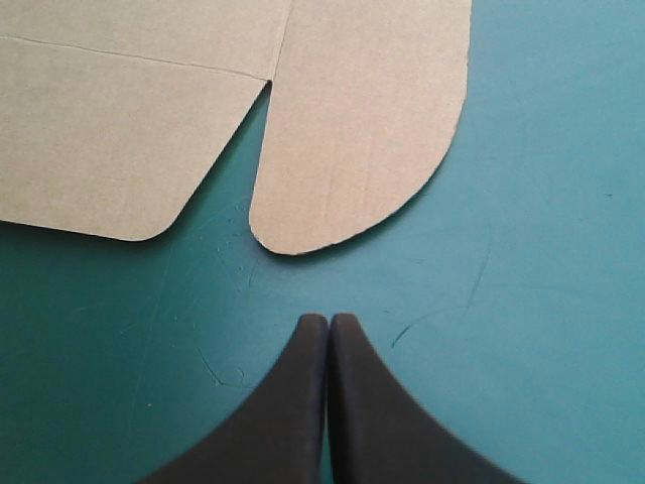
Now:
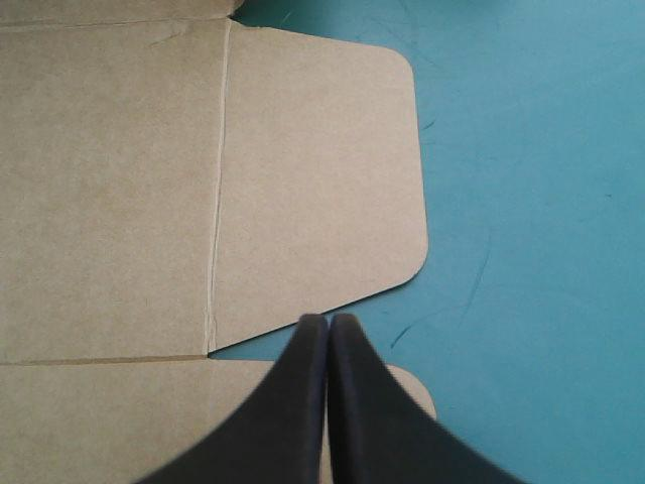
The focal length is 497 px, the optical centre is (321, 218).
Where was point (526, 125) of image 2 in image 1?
[527, 124]
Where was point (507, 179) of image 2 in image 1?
[508, 179]
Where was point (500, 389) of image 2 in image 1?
[500, 389]
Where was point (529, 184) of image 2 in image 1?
[530, 183]
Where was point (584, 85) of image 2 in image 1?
[585, 84]
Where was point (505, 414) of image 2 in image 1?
[505, 414]
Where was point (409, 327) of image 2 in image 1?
[410, 326]
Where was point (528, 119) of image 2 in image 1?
[529, 118]
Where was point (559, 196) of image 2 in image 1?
[560, 195]
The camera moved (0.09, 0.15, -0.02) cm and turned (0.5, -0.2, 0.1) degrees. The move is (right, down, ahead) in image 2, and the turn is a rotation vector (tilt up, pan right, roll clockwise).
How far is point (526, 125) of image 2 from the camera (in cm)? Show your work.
Same point in image 1: (527, 124)
Lens distortion: small
Without the rotation = (527, 124) rotated by (-0.5, 0.2, -0.1) degrees = (529, 128)
Disparity in x = 529 − 526 = 3 px, too small to triangulate
Estimated depth ≈ 23.3 cm
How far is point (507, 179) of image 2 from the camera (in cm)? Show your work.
Same point in image 1: (508, 179)
Lens distortion: small
Without the rotation = (508, 179) rotated by (-0.5, 0.2, -0.1) degrees = (510, 183)
Disparity in y = 183 − 179 = 4 px, too small to triangulate
Estimated depth ≈ 22.5 cm
